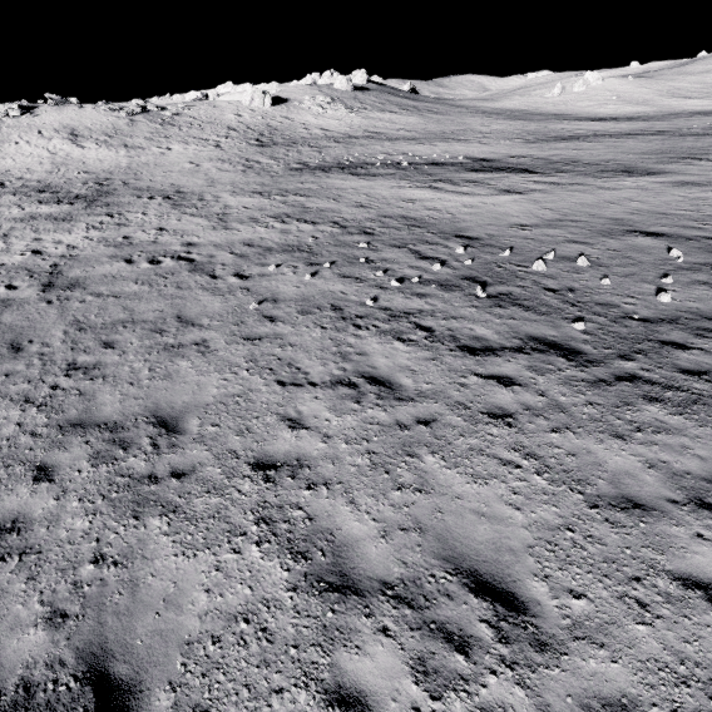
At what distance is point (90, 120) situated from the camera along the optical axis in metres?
43.1

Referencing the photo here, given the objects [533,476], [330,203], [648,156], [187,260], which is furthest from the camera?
[648,156]

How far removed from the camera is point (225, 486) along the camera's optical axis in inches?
238

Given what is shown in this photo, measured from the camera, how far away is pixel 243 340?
31.7ft

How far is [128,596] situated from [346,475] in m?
3.11

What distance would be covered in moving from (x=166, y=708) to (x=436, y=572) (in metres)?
3.09

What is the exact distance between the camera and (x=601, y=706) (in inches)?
153

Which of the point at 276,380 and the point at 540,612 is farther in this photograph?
the point at 276,380

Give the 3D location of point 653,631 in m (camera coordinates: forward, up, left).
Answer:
(4.37, -2.85, -3.09)

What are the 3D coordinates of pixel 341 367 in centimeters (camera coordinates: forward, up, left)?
(855, -24, 32)

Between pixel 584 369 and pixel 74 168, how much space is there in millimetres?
39481

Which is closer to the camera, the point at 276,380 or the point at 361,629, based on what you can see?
the point at 361,629

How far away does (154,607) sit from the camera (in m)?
4.65

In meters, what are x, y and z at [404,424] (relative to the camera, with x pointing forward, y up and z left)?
(7.06, -1.18, -0.83)

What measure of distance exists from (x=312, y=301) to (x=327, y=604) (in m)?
8.02

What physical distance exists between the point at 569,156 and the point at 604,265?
924 inches

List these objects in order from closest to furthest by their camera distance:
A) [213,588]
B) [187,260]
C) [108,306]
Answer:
1. [213,588]
2. [108,306]
3. [187,260]

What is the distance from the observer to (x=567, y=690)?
398 cm

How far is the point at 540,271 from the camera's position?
12518 millimetres

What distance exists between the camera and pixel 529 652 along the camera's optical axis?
424 cm

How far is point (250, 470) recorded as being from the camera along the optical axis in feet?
20.7

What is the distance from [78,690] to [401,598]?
3.42 metres

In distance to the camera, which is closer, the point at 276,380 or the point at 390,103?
the point at 276,380
